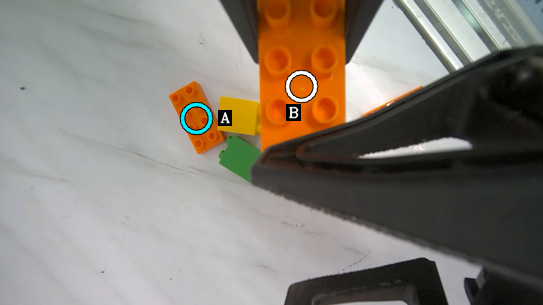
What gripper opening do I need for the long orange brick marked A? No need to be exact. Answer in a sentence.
The real-world width of the long orange brick marked A is close to 34 millimetres.
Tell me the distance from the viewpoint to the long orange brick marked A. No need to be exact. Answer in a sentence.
Relative to the camera, the long orange brick marked A sits at a depth of 216 millimetres.
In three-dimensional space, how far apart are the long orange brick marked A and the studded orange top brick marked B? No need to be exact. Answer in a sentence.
Taking depth into account, the long orange brick marked A and the studded orange top brick marked B are 178 millimetres apart.
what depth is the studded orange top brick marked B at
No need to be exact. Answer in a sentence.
From the viewpoint of this photo, the studded orange top brick marked B is 77 millimetres away.
